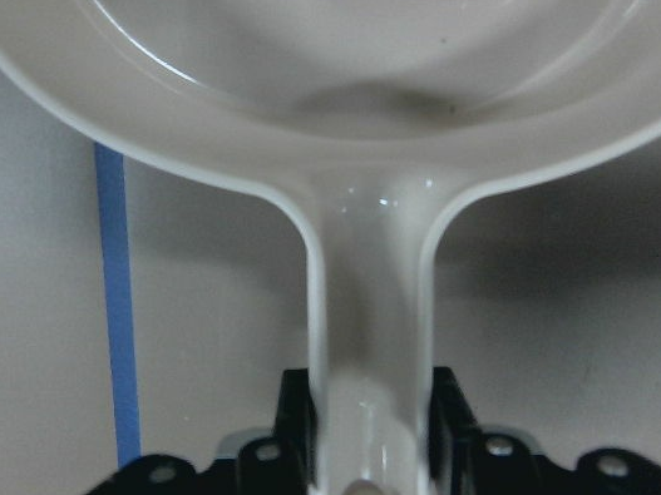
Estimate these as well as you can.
Question: Which one is farther, camera-wise: the spot at pixel <620, 429> or the spot at pixel <366, 132>?
Answer: The spot at pixel <620, 429>

Question: Which one is farther, camera-wise: the spot at pixel <331, 35> or the spot at pixel <430, 406>?
Answer: The spot at pixel <331, 35>

Question: Which one is farther, camera-wise: the spot at pixel <370, 342> or the spot at pixel <549, 45>?
Answer: The spot at pixel <549, 45>

Question: Distance of the spot at pixel <187, 206> from the lens?
Answer: 20.4 centimeters

